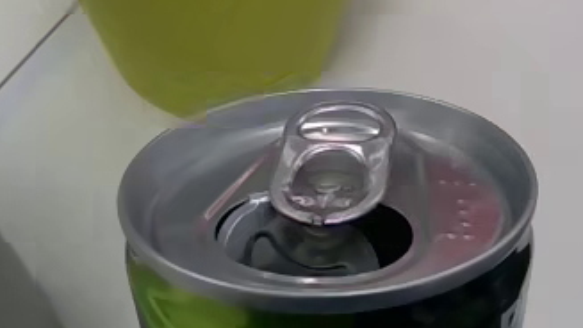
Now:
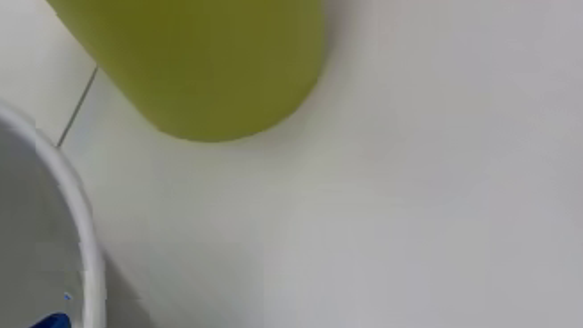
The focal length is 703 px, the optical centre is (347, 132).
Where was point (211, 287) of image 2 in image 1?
[121, 273]
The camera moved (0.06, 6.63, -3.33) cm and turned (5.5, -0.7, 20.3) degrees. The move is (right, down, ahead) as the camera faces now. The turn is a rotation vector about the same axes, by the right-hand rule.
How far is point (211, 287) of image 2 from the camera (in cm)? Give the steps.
Match in image 1: (121, 273)
Lens distortion: small
Without the rotation = (121, 273) rotated by (-5.5, 0.7, -20.3) degrees = (200, 414)
Parallax in y = 414 - 287 = 127 px
Pixels from centre = 414 - 132 = 282 px
Depth = (focal length * move down - pixels from centre * move ahead) / parallax = (703 * 6.63 - 282 * (-3.33)) / 127 = (4660.89 - (-939.06)) / 127 = 5599.95 / 127 = 44.1 cm
